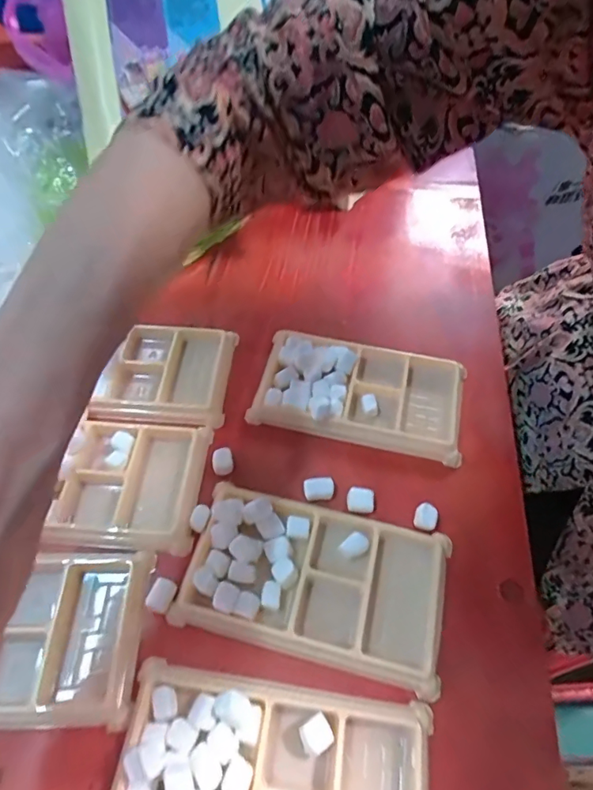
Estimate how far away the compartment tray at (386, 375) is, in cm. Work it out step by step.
Opposite edges: (263, 373), (460, 416)
True span: about 13.5 cm
Apparent span = sqrt((460 - 263)^2 + (416 - 373)^2) = 202 px
Focal length: about 480 px
Distance from the camera = focal length * true span / apparent span = 480 * 13.5 / 202 = 32.1 cm
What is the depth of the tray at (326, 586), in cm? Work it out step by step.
Opposite edges: (194, 549), (441, 624)
True span: about 13.7 cm
Apparent span = sqrt((441 - 194)^2 + (624 - 549)^2) = 258 px
Distance from the camera = focal length * true span / apparent span = 480 * 13.7 / 258 = 25.5 cm
